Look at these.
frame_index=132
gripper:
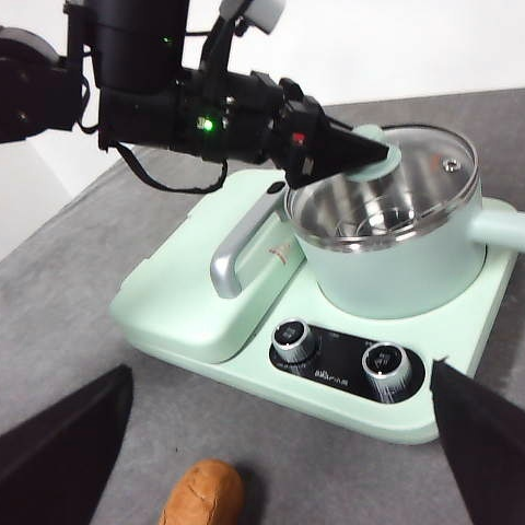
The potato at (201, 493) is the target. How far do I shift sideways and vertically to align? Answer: Left: 5.9 cm / down: 21.9 cm
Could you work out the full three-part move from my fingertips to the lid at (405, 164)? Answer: Right: 9.8 cm / up: 0.1 cm / forward: 29.0 cm
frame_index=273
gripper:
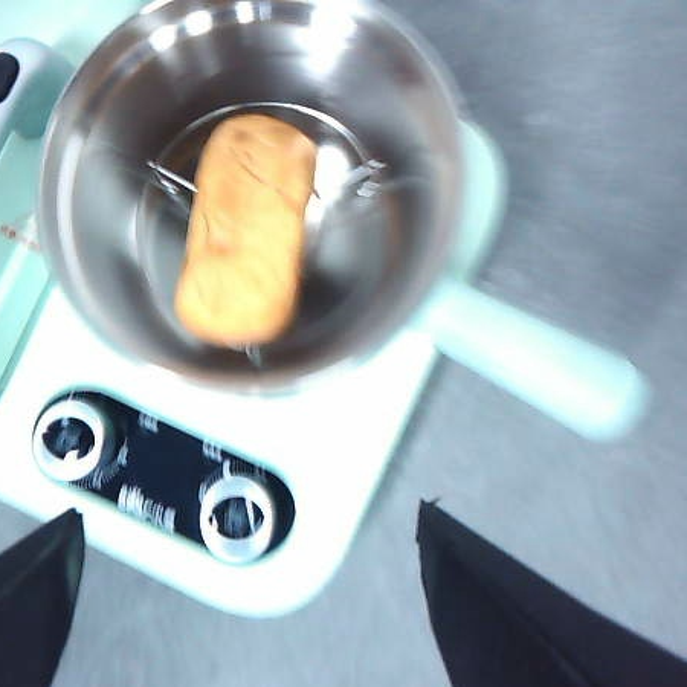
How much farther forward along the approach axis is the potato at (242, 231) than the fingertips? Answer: Approximately 14.7 cm
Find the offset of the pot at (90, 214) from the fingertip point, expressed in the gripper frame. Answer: Left: 6.1 cm / up: 3.0 cm / forward: 16.4 cm
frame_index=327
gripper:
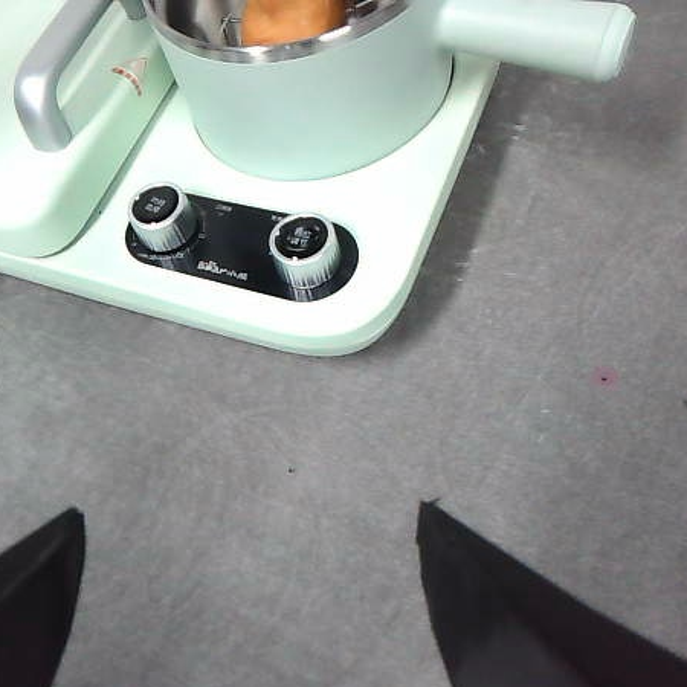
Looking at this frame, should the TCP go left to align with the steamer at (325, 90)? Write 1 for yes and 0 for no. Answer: 0
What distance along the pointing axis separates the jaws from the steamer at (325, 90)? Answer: Approximately 24.3 cm
